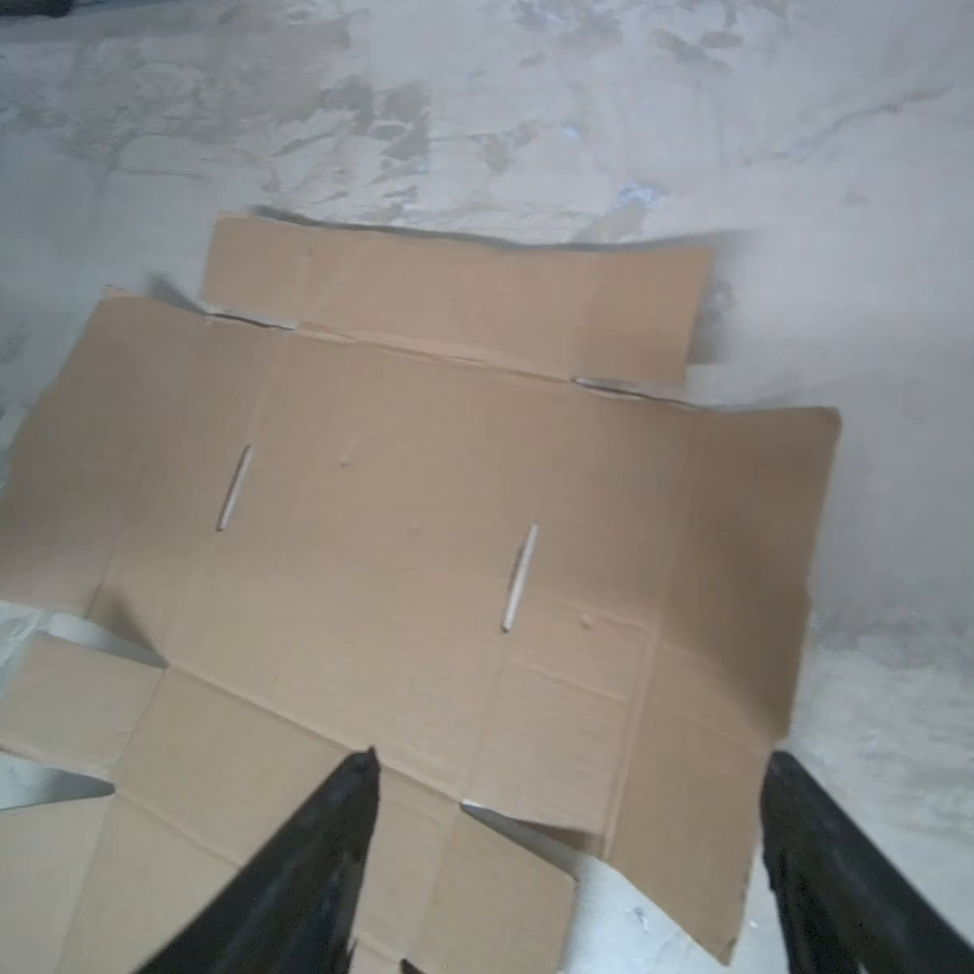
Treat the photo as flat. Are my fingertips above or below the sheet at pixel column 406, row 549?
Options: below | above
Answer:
below
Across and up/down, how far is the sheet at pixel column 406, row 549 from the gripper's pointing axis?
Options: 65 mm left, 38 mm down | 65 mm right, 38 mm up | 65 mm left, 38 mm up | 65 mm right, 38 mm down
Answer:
65 mm left, 38 mm down
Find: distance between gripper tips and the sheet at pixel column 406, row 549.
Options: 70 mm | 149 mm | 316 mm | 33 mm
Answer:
149 mm
